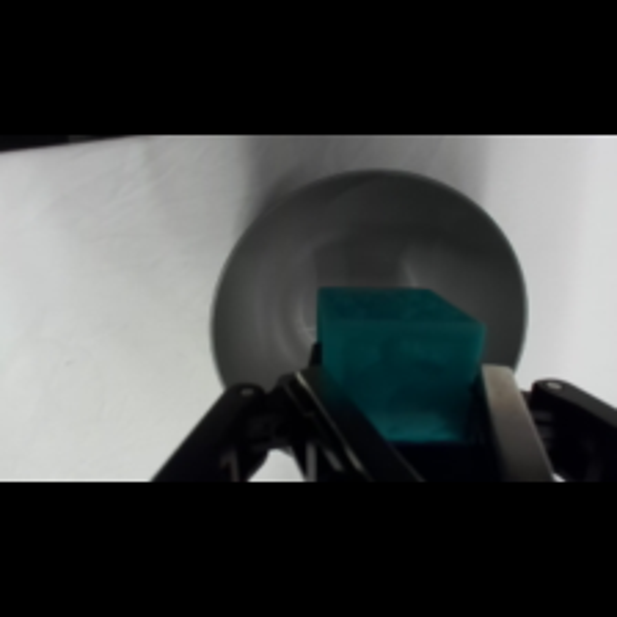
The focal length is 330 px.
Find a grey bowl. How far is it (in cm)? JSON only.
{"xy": [367, 227], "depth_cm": 22.5}
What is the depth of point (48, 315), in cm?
24.2
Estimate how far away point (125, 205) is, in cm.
22.4
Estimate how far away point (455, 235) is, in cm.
19.6
